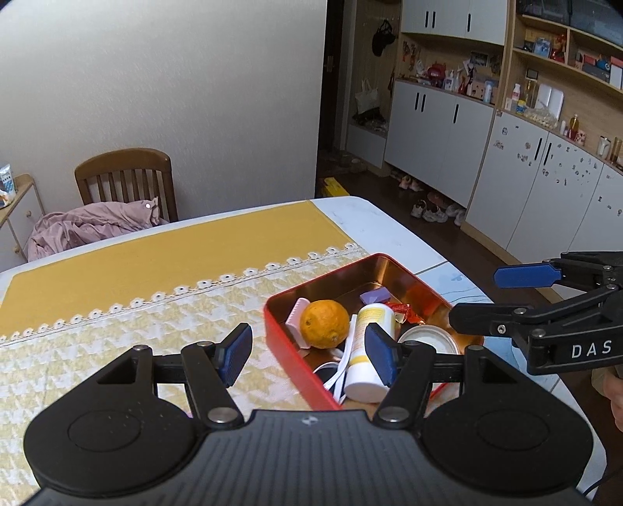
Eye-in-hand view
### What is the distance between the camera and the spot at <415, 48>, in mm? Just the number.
1951

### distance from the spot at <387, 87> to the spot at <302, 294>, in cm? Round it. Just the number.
289

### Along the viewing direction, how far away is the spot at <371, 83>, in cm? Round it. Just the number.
261

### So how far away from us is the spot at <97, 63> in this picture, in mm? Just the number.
650

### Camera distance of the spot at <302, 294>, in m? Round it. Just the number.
0.33

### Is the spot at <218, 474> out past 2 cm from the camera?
yes

